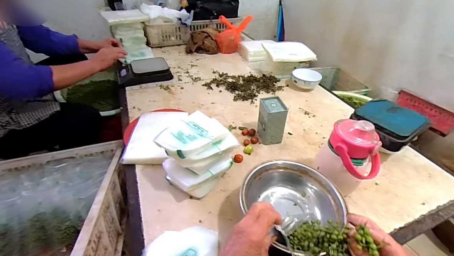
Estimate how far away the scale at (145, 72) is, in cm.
97.1
